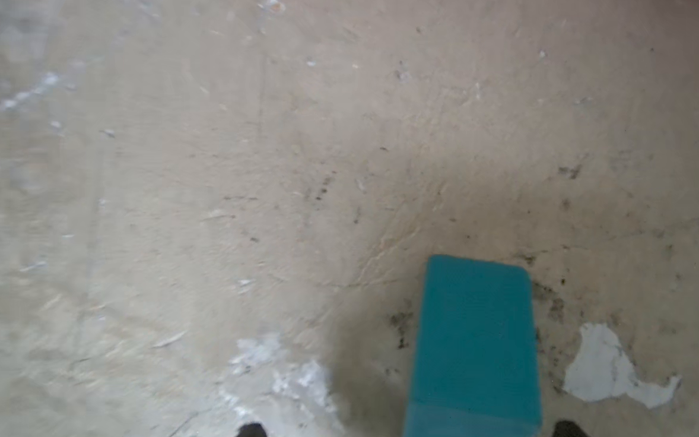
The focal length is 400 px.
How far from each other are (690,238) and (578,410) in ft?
0.183

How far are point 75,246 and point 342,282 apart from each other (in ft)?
0.283

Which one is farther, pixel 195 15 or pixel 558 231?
pixel 195 15

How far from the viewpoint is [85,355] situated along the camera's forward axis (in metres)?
0.138

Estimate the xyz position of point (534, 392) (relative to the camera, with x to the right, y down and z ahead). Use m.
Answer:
(0.043, 0.038, 0.088)

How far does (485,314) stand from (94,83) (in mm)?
139

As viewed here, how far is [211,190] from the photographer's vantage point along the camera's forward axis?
13.2 centimetres

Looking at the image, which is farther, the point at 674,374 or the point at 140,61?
the point at 140,61

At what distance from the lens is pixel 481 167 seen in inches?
4.51

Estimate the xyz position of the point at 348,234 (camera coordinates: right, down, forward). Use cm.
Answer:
(0.1, 0.4, 12.2)

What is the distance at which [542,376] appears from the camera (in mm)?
108

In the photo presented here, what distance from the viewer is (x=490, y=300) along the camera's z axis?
104mm

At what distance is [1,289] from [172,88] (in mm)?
81

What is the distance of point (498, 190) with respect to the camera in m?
0.113

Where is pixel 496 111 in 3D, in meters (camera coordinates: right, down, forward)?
(0.044, -0.030, 0.115)

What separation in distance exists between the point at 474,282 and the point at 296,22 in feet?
0.303

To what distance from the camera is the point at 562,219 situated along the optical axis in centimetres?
10.9

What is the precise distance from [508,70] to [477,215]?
42 mm

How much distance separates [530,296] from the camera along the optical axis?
10.3 centimetres

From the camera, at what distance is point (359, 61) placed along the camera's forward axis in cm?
12.4
